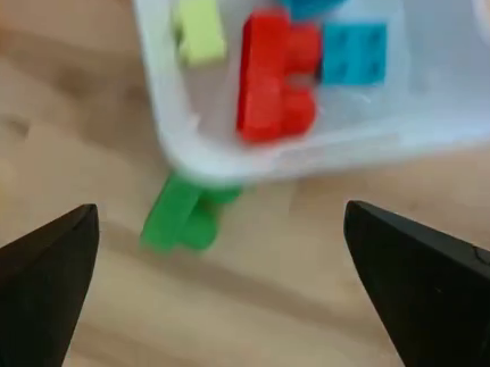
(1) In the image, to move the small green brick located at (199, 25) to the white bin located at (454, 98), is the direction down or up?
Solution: down
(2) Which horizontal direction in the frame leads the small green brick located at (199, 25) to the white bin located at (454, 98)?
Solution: right
